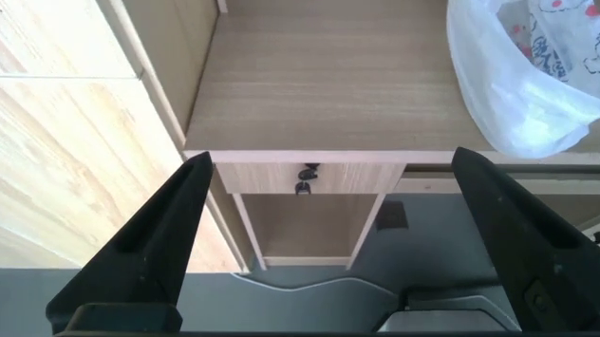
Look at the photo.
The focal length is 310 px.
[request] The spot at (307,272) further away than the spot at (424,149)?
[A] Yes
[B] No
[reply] A
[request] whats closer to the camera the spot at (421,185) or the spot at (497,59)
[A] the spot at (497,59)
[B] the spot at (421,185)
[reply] A
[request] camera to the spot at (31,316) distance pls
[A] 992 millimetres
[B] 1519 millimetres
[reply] A
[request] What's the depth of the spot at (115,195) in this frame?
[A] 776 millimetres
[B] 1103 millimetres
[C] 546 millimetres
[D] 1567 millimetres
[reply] C
